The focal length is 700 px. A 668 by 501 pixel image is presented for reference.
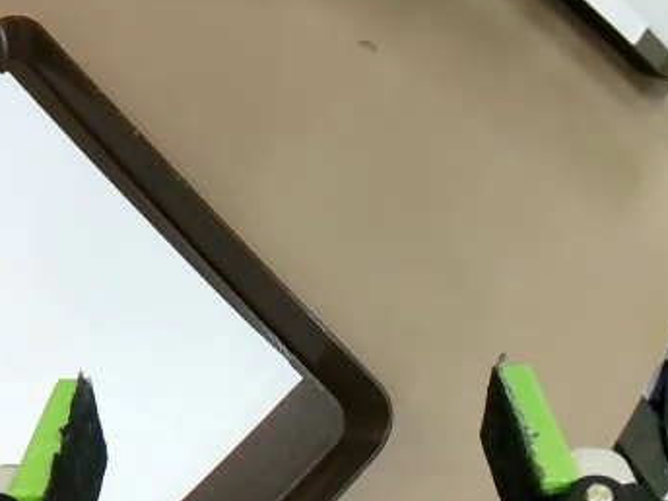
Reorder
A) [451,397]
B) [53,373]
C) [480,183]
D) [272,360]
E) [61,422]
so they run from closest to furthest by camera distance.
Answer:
[61,422] < [53,373] < [272,360] < [451,397] < [480,183]

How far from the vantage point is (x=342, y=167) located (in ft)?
1.679

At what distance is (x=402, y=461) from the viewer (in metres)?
0.447

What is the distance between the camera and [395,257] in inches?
19.61

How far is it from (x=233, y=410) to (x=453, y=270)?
19.0 centimetres

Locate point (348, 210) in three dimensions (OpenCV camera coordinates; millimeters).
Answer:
(11, -28, 500)

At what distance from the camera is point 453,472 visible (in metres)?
0.454

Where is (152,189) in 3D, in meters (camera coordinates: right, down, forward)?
(-0.119, -0.039, 0.448)

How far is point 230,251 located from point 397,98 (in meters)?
0.200

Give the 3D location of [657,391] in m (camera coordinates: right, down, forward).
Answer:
(0.347, 0.157, 0.693)

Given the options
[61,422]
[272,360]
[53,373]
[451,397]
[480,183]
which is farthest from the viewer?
[480,183]

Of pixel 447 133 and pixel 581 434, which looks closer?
pixel 581 434

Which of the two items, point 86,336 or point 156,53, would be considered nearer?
point 86,336

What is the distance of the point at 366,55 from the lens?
556mm

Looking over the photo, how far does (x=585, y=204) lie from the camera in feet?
1.868

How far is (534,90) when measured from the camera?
600mm

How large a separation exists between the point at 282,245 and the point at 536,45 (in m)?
0.328

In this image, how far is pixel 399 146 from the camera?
1.749 feet

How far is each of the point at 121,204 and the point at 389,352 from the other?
20.3cm

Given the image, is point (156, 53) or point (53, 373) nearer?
point (53, 373)

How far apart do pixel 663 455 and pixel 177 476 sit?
0.517 meters

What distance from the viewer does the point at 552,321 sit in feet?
1.705

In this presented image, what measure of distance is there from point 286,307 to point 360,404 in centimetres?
7.7
